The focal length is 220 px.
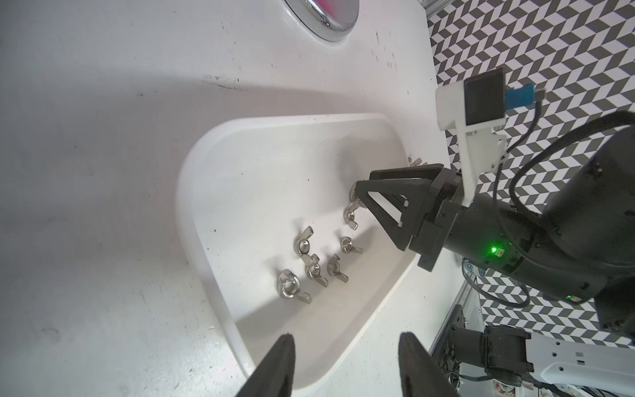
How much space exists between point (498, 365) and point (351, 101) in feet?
1.54

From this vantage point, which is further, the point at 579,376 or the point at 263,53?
the point at 579,376

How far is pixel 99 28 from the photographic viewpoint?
0.427ft

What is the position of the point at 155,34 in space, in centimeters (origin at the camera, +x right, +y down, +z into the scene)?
(-12.0, -11.0, 15.0)

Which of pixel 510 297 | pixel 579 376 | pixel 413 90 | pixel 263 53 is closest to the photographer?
pixel 263 53

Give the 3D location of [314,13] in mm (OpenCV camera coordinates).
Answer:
(-20, -200, 242)

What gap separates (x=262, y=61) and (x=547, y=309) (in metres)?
0.81

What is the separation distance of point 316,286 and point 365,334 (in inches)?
4.43

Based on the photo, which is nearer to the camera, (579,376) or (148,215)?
(148,215)

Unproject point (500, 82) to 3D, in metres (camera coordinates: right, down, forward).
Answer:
(0.116, -0.083, 0.154)

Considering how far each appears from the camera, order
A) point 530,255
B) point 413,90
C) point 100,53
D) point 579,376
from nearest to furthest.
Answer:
point 100,53, point 530,255, point 579,376, point 413,90

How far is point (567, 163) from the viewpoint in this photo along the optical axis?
1.697 feet

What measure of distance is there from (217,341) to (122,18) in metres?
0.21

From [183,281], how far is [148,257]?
0.03m

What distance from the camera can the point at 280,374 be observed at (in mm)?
72

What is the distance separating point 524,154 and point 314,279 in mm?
641

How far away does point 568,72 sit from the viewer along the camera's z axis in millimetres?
490

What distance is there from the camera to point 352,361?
26.0 cm

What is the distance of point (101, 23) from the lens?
0.430 feet

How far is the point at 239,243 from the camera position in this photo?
17.6cm

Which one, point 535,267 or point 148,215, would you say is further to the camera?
point 535,267

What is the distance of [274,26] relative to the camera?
22.3cm

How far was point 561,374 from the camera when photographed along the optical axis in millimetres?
328
